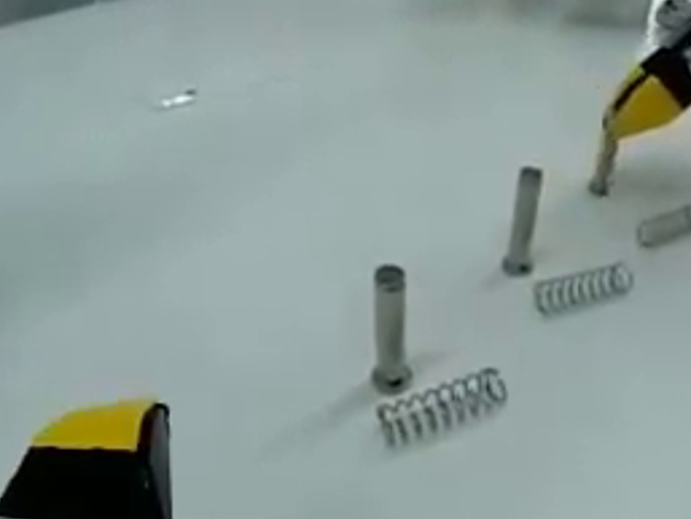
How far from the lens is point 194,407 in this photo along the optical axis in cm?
22.6

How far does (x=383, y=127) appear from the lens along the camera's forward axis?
0.443 m

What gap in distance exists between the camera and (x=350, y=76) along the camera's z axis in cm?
54.7

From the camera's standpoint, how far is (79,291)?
28.6cm

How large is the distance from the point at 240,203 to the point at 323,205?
0.054 metres

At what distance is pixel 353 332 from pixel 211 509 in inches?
4.23

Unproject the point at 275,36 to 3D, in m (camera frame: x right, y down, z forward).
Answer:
(-0.098, -0.274, 0.681)

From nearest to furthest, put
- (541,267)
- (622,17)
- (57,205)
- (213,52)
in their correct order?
(541,267) < (57,205) < (213,52) < (622,17)

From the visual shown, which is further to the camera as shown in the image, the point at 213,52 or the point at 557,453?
the point at 213,52

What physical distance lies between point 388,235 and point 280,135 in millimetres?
159

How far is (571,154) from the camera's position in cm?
39.2

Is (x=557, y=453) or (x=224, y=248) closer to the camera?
(x=557, y=453)

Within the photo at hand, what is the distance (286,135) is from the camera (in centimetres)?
43.5

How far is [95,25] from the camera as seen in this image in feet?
2.611

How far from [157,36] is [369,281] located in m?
0.587

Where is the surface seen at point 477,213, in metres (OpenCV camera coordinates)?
(0.079, -0.027, 0.335)

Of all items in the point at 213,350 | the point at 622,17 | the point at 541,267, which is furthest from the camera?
the point at 622,17

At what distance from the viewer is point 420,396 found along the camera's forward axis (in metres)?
0.217

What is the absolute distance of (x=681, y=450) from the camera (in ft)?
0.609

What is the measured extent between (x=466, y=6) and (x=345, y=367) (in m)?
0.756

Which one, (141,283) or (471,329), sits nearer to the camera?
(471,329)

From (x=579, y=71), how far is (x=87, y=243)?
0.510 metres

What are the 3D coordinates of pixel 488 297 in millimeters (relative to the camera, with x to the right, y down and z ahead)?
(69, 19, 273)
